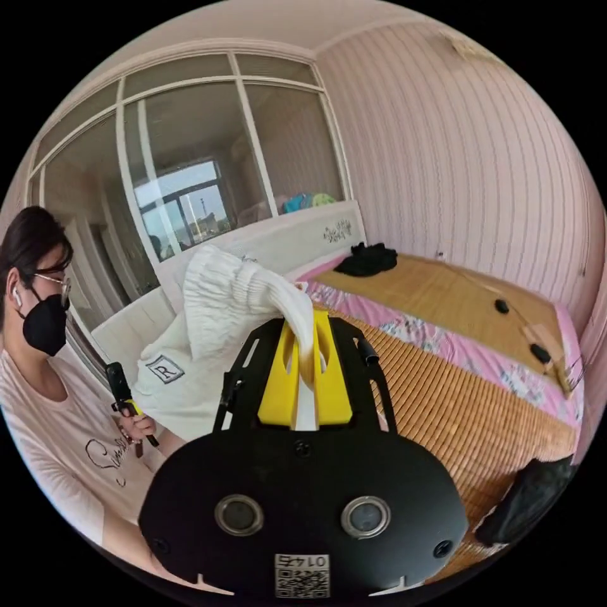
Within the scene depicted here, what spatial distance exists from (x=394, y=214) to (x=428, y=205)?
0.342m

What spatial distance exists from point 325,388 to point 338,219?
168.7cm

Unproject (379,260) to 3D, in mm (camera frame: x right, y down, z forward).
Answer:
(617, -408, 1346)

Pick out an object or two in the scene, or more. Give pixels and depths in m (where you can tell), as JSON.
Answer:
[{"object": "woven bamboo mat", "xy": [442, 404], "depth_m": 0.441}, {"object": "small black garment", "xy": [367, 258], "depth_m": 1.378}, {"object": "white long pants", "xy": [215, 316]}]

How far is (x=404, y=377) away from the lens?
57.8 centimetres

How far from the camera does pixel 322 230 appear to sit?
142.0cm

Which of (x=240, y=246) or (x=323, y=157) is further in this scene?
(x=323, y=157)

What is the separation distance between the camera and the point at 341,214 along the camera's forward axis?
4.898 feet

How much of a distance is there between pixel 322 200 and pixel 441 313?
1.376 metres

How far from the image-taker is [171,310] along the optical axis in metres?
1.032

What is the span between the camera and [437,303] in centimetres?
85.1

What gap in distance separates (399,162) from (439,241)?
0.752 metres

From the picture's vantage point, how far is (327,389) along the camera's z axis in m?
0.068

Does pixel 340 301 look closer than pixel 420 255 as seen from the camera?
Yes

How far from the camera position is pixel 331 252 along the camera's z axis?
1.525 m

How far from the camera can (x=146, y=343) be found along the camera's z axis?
0.996m

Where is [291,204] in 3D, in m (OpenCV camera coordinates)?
(-0.117, -0.996, 1.510)

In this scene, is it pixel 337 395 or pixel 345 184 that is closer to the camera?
pixel 337 395
